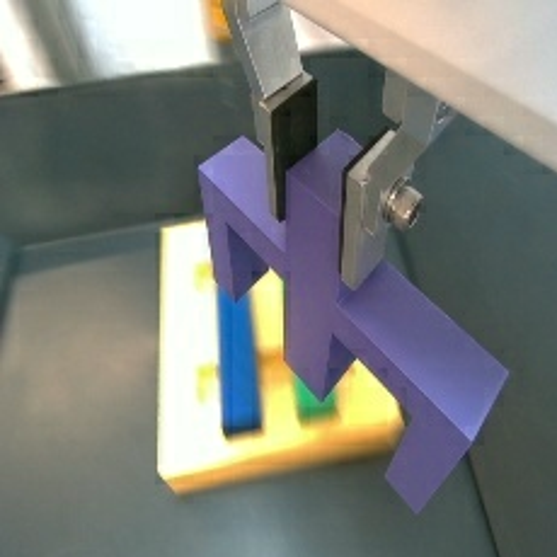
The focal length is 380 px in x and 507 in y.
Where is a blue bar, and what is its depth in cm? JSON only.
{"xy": [238, 357], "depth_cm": 36.0}
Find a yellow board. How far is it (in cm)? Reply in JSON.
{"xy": [194, 454], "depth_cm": 34.8}
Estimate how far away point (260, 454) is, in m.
0.35
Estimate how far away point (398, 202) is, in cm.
11.1
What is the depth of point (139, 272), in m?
0.50
